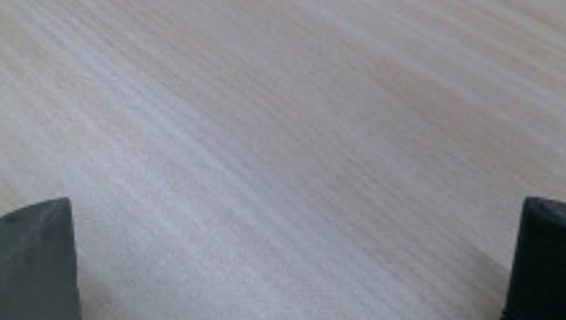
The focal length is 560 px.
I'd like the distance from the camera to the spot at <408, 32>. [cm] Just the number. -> 14.1
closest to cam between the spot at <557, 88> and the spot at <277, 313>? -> spot at <277, 313>
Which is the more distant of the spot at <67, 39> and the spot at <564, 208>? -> spot at <67, 39>
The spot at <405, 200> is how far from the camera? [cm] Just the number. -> 11.5
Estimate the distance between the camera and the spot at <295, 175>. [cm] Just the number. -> 11.7
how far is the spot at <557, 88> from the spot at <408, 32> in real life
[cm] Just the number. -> 3.6
